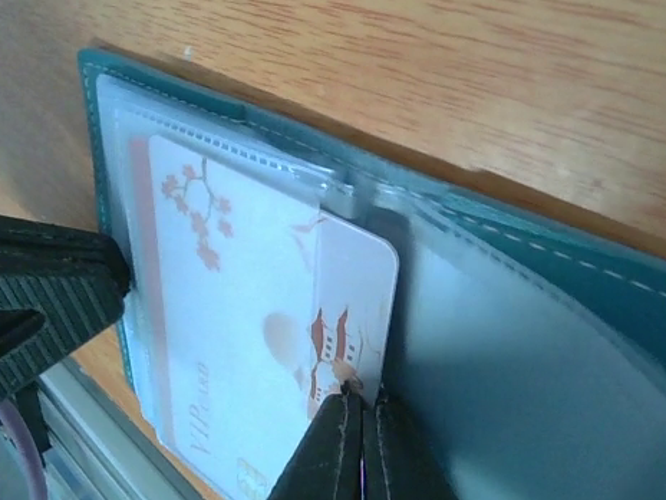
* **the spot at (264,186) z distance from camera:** 9 centimeters
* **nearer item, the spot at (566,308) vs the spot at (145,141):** the spot at (566,308)
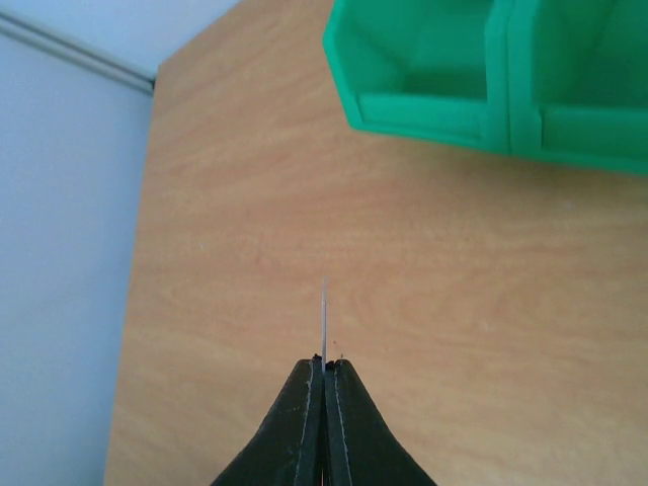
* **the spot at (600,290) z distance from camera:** 20 centimeters
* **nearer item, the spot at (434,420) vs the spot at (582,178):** the spot at (582,178)
